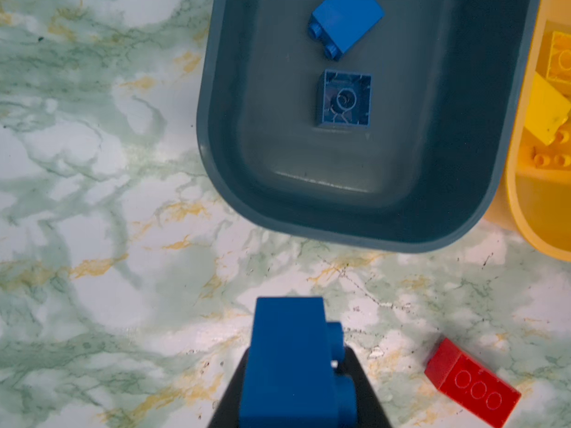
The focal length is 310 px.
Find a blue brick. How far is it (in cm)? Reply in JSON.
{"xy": [347, 14], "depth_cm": 20.2}
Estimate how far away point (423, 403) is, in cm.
25.1
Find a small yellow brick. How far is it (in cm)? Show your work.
Location: (548, 105)
Opposite edges: (528, 131), (556, 89)
Apparent size = √((556 − 528)² + (131 − 89)²) = 50 px
Real size ≈ 3.3 cm
Depth = focal length × real size ÷ apparent size = 310 × 3.3 ÷ 50 = 20.5 cm
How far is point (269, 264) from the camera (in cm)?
22.5
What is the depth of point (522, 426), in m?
0.266
